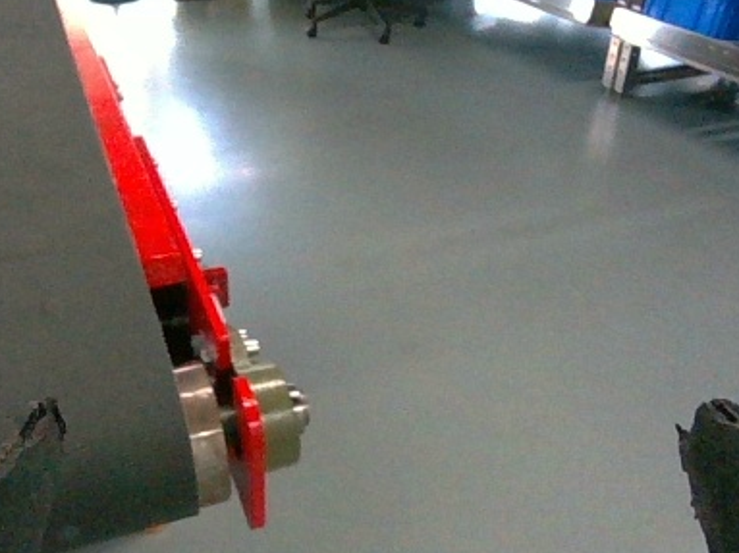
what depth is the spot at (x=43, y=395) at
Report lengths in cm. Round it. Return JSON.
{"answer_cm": 42}
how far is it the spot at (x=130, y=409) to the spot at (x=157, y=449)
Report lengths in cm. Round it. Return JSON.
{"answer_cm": 3}
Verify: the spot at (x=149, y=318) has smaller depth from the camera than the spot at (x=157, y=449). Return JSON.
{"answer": false}
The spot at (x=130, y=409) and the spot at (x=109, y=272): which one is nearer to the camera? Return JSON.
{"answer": "spot at (x=130, y=409)"}
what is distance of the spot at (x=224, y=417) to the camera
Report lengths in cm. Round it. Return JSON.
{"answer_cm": 45}
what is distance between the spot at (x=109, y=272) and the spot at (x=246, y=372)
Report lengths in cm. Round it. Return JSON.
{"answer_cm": 13}
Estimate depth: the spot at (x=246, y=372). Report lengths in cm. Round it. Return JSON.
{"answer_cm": 47}
